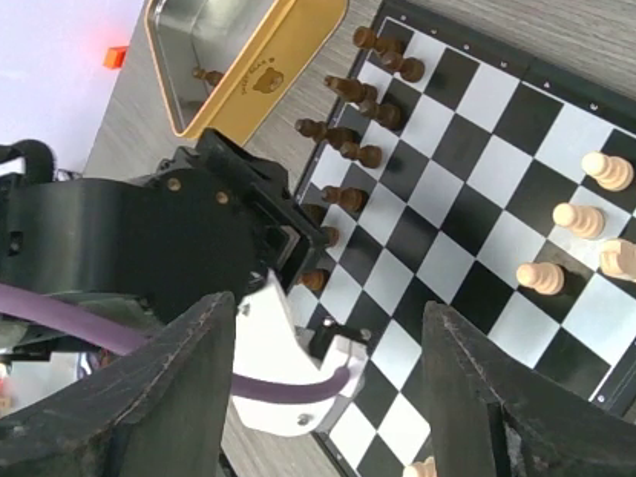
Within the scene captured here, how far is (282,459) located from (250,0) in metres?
0.410

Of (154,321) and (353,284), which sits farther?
(353,284)

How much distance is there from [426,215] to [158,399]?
327 millimetres

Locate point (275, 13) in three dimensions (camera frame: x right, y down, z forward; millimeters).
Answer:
(-31, -166, 489)

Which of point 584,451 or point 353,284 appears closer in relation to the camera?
point 584,451

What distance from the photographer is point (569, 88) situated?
33.9cm

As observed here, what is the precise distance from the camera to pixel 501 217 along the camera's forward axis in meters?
0.360

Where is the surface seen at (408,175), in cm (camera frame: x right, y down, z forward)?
(5.8, -4.0, 41.8)

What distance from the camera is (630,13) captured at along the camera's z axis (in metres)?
0.335

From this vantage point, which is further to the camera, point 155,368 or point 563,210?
point 563,210

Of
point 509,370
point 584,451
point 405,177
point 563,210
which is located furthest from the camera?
point 405,177

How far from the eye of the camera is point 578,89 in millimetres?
335

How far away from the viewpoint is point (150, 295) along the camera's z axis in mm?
207

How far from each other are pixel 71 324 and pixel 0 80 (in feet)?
2.526

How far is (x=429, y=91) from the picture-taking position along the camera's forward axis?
0.412 m

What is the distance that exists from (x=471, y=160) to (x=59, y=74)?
27.02 inches

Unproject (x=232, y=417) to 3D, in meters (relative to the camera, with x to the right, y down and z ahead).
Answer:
(-0.072, 0.151, 0.560)

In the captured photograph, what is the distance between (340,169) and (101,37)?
1.847ft

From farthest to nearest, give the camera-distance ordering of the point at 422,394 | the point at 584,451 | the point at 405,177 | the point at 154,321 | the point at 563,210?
1. the point at 405,177
2. the point at 422,394
3. the point at 563,210
4. the point at 154,321
5. the point at 584,451

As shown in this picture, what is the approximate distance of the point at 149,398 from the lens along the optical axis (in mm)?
88

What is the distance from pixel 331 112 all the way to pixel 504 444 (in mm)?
427

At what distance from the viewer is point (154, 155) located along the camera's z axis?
73.5 centimetres

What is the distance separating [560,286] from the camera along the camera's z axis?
32.5 cm
